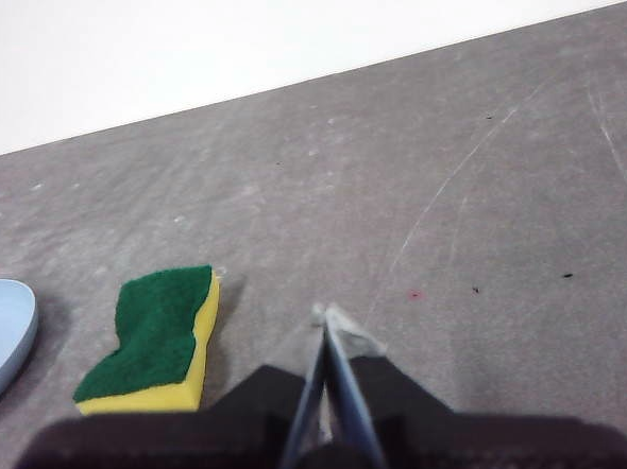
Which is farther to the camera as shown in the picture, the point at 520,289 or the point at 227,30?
the point at 227,30

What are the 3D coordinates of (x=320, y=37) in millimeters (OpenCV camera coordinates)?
(11, -303, 733)

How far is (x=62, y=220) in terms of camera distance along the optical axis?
0.57 metres

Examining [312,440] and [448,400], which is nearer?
[312,440]

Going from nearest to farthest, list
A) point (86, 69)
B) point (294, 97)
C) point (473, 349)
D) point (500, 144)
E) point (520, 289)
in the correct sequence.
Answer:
point (473, 349) → point (520, 289) → point (500, 144) → point (294, 97) → point (86, 69)

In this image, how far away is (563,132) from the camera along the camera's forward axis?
0.42 m

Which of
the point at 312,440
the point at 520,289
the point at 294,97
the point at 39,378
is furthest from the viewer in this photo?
the point at 294,97

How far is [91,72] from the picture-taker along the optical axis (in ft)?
2.65

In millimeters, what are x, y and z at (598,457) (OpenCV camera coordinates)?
(32, 25, 53)

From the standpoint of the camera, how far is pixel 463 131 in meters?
0.47

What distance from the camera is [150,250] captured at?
17.81 inches

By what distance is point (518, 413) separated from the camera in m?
0.23

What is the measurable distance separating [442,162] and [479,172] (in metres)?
0.04

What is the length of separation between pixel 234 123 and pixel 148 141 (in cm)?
14.2

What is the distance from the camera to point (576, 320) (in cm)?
25.8

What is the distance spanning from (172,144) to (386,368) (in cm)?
64.7

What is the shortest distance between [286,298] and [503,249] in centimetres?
15.2

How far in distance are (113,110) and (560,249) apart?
0.78 m

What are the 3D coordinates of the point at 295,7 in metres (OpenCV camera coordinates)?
(-0.026, -0.337, 0.711)

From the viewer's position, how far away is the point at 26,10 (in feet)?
2.48

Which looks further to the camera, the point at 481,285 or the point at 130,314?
the point at 130,314

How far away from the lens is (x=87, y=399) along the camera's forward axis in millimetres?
272

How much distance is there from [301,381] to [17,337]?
0.37 m
